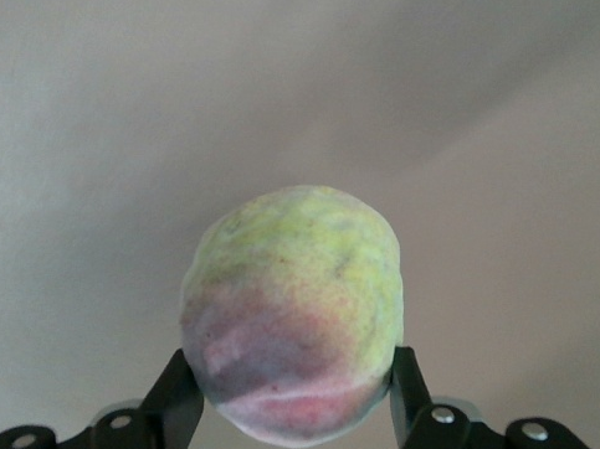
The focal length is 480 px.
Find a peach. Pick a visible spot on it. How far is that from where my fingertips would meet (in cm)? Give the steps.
Where the fingertips would meet: pixel (294, 366), depth ≈ 16.4 cm
Peach: pixel (291, 320), depth ≈ 12.3 cm
Ahead = object depth - fingertip depth = 12.3 - 16.4 = -4.1 cm
Right of the fingertips ≈ 0.2 cm
Down from the fingertips ≈ -2.7 cm
Straight-line distance = √(ahead² + right² + down²) = √((-4.1)² + 0.2² + (-2.7)²) = 4.9 cm
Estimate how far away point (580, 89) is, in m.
0.271
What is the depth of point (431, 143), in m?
0.273
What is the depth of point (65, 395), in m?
0.305
